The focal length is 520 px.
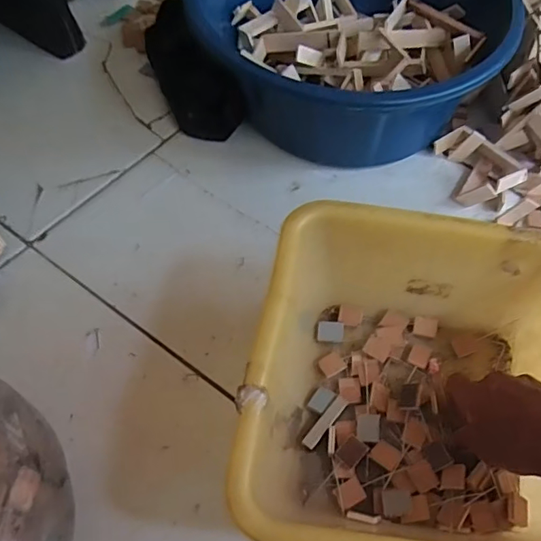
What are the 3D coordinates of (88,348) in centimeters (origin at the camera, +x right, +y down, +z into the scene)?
(-16.8, 7.6, 51.3)

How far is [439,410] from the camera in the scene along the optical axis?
0.444 meters

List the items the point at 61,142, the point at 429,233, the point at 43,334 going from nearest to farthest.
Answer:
the point at 429,233, the point at 43,334, the point at 61,142

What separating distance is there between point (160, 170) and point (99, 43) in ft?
0.792

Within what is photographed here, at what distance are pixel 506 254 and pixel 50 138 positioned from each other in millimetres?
535

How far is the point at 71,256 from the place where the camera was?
0.577 metres

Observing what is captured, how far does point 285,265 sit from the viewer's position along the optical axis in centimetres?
40.9

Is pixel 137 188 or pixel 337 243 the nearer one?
pixel 337 243

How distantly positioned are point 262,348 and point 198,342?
0.154 meters

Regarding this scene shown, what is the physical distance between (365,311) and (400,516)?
197 mm

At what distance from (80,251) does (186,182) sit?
0.451 feet

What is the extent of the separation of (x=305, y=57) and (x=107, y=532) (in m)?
0.520

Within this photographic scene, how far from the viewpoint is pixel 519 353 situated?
46.5 cm

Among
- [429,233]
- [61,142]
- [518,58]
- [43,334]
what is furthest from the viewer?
[61,142]

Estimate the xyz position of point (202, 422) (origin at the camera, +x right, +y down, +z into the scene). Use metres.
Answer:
(-0.060, 0.138, 0.469)

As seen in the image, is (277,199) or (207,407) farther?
(277,199)

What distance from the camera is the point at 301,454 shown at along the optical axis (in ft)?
1.437

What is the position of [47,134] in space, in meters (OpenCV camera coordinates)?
(-0.254, -0.155, 0.673)

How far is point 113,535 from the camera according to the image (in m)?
0.418

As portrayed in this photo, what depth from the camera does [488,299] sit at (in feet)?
1.525

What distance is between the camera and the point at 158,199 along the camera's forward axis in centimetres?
61.2

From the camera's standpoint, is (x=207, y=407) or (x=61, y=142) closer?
(x=207, y=407)

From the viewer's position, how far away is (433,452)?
0.424 meters
